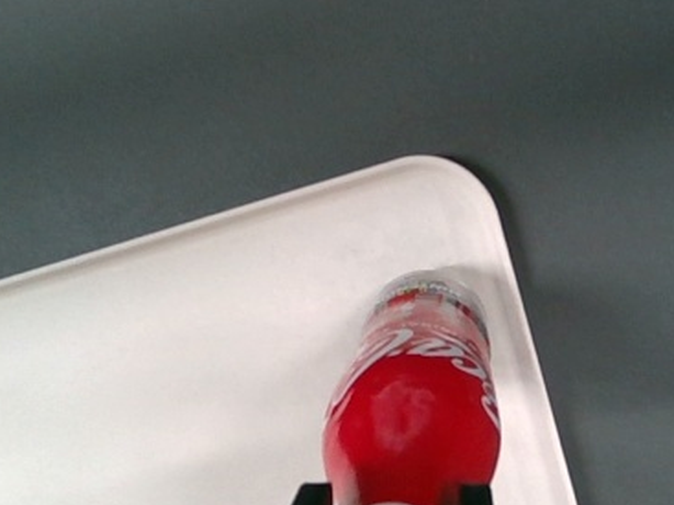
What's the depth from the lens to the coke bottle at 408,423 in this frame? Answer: About 16.3 cm
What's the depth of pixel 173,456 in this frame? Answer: About 35.1 cm
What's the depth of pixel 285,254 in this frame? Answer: About 33.0 cm
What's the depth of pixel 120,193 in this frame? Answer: About 34.6 cm
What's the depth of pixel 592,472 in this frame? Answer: About 30.7 cm
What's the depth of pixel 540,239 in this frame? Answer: About 30.4 cm
